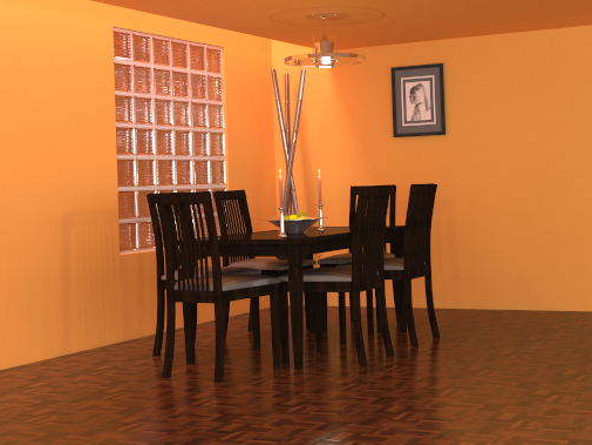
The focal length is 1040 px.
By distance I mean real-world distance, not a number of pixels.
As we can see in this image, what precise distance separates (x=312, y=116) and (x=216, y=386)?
3.06 m

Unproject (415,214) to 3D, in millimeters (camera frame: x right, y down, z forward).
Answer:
(603, -41, 5215)

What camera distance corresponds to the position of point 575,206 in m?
6.17

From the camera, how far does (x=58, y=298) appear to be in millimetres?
5349

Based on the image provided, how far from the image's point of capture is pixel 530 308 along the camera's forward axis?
634cm

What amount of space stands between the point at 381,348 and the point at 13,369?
1743mm

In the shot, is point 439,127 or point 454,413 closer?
point 454,413

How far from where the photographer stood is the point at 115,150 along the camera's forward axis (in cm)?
574

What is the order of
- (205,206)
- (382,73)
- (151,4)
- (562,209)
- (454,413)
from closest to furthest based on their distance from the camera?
(454,413), (205,206), (151,4), (562,209), (382,73)

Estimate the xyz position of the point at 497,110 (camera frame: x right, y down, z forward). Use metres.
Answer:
(1.26, -0.69, 6.38)

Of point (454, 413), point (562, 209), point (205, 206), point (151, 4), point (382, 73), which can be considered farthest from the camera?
point (382, 73)

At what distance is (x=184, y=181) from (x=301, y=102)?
0.97 meters

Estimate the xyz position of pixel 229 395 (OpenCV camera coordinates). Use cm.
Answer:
(-26, 67, 415)

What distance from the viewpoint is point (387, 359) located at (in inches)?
189

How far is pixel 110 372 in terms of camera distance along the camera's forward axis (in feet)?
15.8

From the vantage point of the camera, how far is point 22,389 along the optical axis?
450 cm

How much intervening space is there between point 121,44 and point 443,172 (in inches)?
85.1

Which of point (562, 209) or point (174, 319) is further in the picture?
point (562, 209)

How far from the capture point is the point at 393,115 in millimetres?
6708

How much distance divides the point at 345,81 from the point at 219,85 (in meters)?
0.85

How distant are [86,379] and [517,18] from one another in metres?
3.03

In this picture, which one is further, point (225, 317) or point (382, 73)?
point (382, 73)

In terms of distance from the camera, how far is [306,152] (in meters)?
7.07
